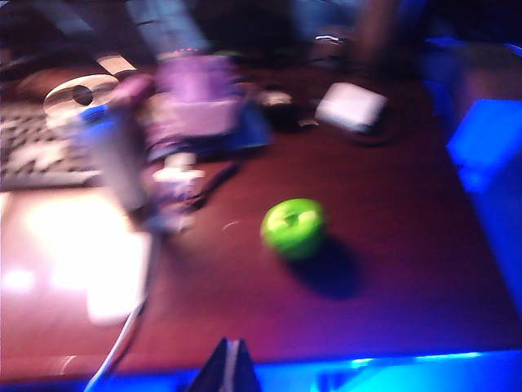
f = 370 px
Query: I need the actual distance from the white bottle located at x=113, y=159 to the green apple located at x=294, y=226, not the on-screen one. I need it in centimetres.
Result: 24.4 centimetres
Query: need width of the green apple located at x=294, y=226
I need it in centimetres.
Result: 8.2 centimetres
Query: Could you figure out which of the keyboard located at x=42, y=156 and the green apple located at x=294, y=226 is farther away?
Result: the keyboard
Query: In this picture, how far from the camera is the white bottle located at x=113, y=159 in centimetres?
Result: 46.8 centimetres
